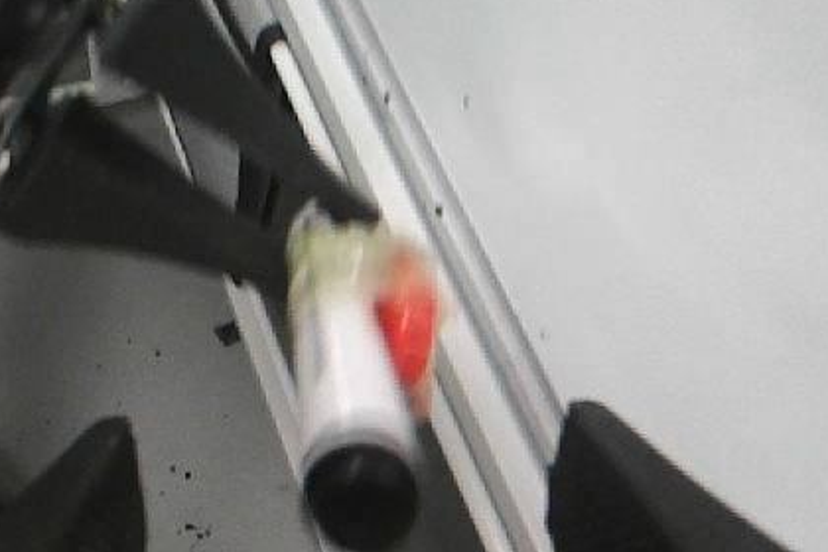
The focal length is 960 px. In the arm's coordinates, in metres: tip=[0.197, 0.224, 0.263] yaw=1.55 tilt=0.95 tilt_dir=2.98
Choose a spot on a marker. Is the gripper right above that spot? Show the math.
Marker: at (349, 397)
Spot straight below the gripper: (360, 480)
Gap right in the image ≈ -0.001 m
Gap up in the image ≈ 0.010 m
Image right, in the arm's axes = (cos(yaw), sin(yaw)) = (cos(1.55), sin(1.55)) = (0.021, 1.000)
Image up, in the arm's axes = (-sin(yaw), cos(yaw)) = (-1.000, 0.021)
Move = gap right × image right + gap up × image up = -0.001 × (0.021, 1.000) + 0.010 × (-1.000, 0.021) = (-0.010, -0.001) m
New position = tip + move = (0.197, 0.224) + (-0.010, -0.001) = (0.187, 0.223) m
Distance to move = √((-0.010)² + (-0.001)²) = 0.010 m
Lined up (within 0.02 m)? 0.010 < 0.02, so yes
